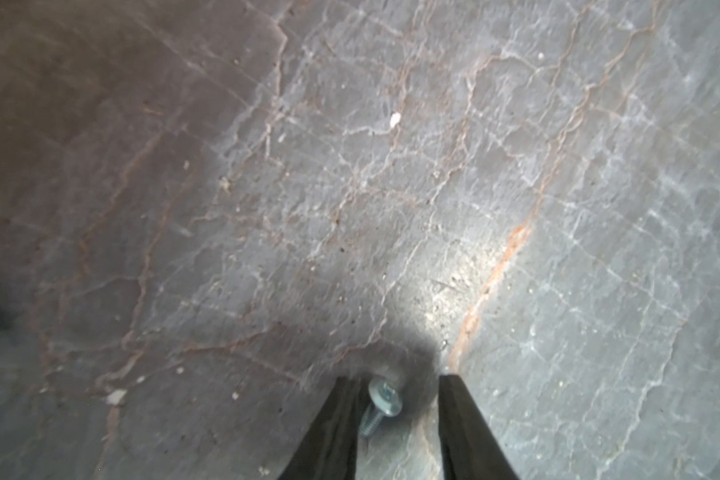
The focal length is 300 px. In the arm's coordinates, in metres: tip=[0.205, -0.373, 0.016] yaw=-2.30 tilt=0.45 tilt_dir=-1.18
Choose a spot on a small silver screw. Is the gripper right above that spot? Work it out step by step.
Small silver screw: pixel (382, 400)
Going straight down, the gripper lands at: (394, 395)
Error right in the picture: about -0.004 m
Error up in the picture: about -0.001 m
Picture right, in the arm's axes = (cos(yaw), sin(yaw)) = (cos(-2.30), sin(-2.30)) = (-0.666, -0.746)
Picture up, in the arm's axes = (-sin(yaw), cos(yaw)) = (0.746, -0.666)
Move = error right * picture right + error up * picture up = -0.004 * (-0.666, -0.746) + (-0.001) * (0.746, -0.666) = (0.002, 0.004) m
Goal = tip + move = (0.205, -0.373) + (0.002, 0.004) = (0.207, -0.369) m
Distance to move = sqrt(0.002^2 + 0.004^2) = 0.004 m
Lined up (within 0.02 m)? 0.004 < 0.02, so yes
